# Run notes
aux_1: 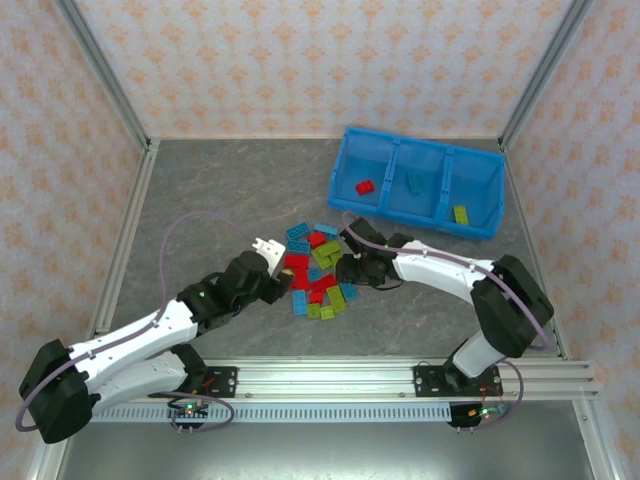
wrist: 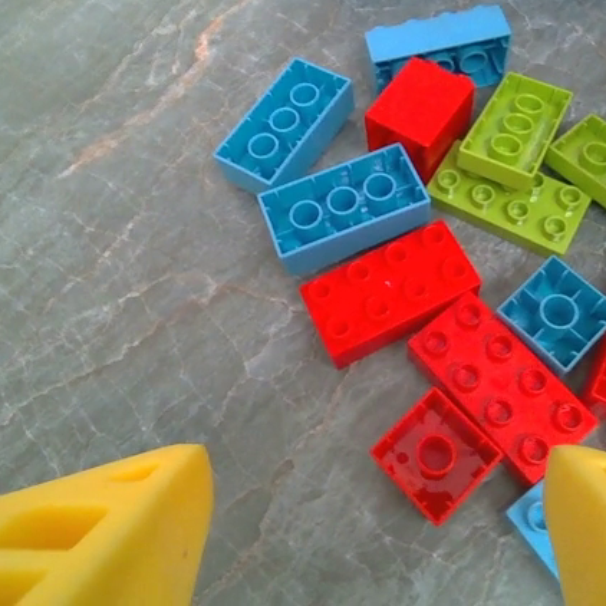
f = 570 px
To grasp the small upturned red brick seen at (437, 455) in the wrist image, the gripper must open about 3.3 cm.
